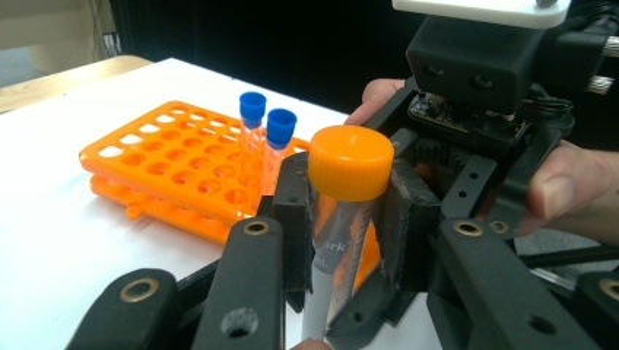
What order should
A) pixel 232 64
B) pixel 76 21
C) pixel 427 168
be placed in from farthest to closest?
pixel 76 21, pixel 232 64, pixel 427 168

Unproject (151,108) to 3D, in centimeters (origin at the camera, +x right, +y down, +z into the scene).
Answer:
(-20.4, -8.6, 40.8)

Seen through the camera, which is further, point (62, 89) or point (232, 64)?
point (232, 64)

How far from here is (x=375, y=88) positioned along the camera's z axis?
0.20 meters

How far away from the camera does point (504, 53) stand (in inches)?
4.38

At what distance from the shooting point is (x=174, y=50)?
1.34 m

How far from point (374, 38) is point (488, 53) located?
95.0 centimetres

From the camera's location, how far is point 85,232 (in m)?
0.25

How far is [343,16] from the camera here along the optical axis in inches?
38.67

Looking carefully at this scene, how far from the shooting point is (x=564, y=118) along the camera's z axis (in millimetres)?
130

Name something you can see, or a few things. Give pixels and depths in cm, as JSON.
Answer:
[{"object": "orange-capped tube", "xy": [343, 225], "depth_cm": 9.2}]

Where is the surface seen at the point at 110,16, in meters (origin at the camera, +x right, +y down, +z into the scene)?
(-0.979, -0.780, 1.545)

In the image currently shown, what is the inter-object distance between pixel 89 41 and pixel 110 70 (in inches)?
53.33

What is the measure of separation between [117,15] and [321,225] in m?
1.50

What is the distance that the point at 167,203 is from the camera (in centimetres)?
25.5

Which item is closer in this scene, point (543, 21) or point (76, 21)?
point (543, 21)

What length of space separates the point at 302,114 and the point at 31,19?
60.69 inches

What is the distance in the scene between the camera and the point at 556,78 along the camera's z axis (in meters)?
0.12
